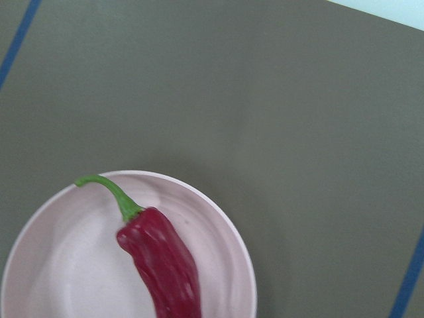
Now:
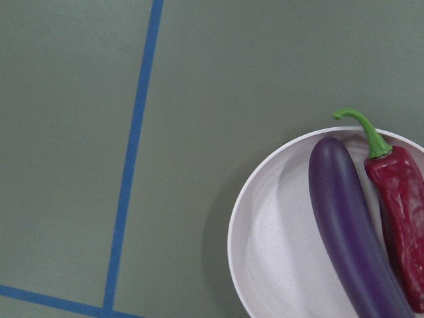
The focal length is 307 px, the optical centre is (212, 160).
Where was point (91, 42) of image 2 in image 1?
out of view
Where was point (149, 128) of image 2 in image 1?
out of view
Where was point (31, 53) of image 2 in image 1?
out of view
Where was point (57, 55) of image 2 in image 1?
out of view
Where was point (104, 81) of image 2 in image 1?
out of view
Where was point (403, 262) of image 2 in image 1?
out of view
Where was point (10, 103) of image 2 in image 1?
out of view
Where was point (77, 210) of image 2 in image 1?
out of view
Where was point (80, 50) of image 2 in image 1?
out of view
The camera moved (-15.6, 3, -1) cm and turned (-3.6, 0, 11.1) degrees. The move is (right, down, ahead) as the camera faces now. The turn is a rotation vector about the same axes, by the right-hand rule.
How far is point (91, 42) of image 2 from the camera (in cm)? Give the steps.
Same point in image 1: out of view, so can't triangulate
Estimated depth ≈ 29.1 cm
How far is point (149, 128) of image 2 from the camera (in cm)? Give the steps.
Same point in image 1: out of view, so can't triangulate
Estimated depth ≈ 28.8 cm
